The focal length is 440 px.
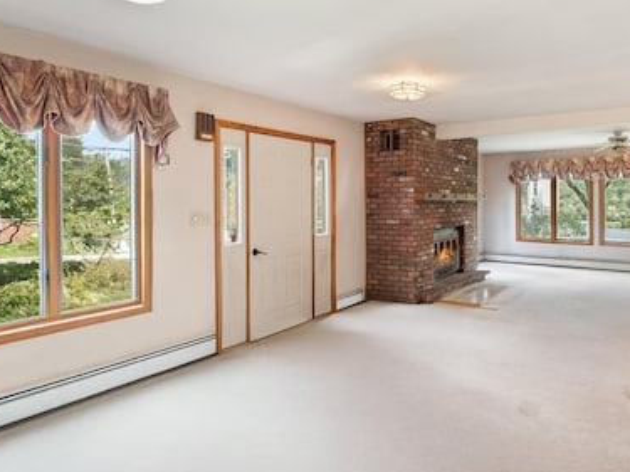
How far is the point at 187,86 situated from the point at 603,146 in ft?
23.7

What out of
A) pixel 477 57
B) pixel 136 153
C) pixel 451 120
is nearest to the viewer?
pixel 477 57

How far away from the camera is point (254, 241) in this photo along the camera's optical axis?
4.52 m

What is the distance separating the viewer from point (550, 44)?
8.79 ft

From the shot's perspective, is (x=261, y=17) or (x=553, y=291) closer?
(x=261, y=17)

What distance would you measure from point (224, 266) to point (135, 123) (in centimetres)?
148

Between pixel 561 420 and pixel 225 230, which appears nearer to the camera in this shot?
pixel 561 420

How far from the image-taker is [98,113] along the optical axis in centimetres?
324

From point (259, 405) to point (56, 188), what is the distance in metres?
2.00

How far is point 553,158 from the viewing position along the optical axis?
27.0 ft

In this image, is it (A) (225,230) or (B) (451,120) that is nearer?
(A) (225,230)

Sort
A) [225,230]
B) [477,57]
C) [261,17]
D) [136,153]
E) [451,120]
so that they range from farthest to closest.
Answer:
[451,120] > [225,230] > [136,153] > [477,57] > [261,17]

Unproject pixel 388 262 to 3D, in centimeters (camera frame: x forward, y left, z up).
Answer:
(587, -104, -34)

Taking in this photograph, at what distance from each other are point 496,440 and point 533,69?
8.90ft

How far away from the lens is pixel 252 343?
14.7ft

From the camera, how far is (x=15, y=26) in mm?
2898

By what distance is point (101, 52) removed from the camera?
10.8ft

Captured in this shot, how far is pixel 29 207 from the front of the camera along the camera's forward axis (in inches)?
125

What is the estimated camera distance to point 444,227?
21.0ft

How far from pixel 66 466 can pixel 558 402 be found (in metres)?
2.91

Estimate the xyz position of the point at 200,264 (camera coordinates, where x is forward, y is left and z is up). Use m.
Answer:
(4.06, 0.95, -0.23)

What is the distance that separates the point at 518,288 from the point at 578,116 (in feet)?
9.37

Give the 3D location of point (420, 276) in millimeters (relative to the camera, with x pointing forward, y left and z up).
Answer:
(5763, -1450, -521)
